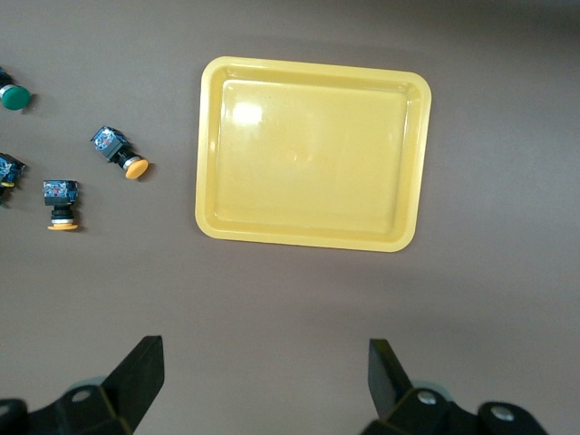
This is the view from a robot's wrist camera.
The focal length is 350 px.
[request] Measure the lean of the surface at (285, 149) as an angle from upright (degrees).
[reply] 90
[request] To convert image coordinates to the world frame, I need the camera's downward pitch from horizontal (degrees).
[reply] 83
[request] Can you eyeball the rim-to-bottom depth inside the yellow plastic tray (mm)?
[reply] 22
